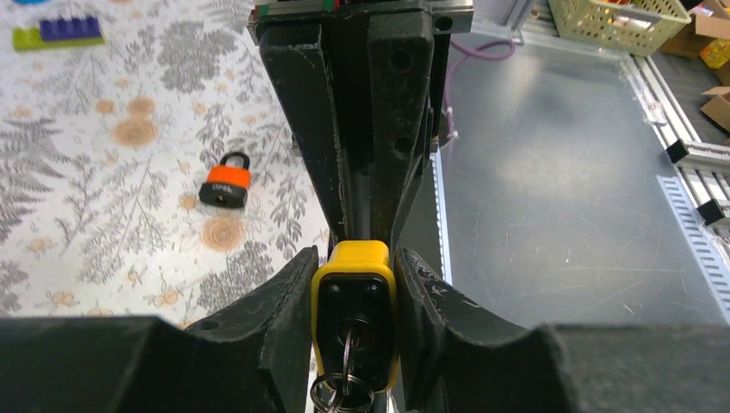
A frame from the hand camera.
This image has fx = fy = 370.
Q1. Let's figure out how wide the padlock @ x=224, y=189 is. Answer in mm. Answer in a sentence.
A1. The physical width of the padlock @ x=224, y=189 comes out to 42 millimeters.

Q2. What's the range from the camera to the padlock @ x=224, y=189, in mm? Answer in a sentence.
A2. Looking through the camera, the padlock @ x=224, y=189 is about 376 millimeters away.

